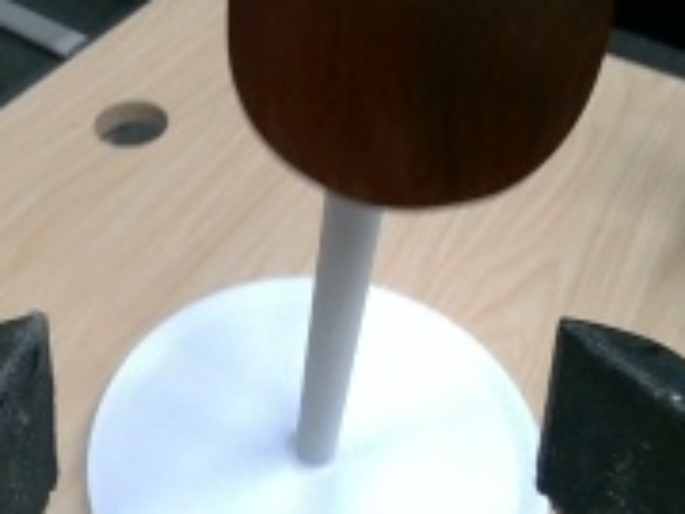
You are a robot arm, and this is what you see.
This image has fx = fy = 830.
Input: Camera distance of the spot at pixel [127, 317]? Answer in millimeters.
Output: about 433 mm
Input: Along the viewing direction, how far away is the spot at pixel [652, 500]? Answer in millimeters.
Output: about 86 mm
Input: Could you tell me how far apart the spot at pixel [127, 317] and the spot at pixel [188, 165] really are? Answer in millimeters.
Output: about 126 mm
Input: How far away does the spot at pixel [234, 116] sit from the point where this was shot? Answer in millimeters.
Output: about 557 mm
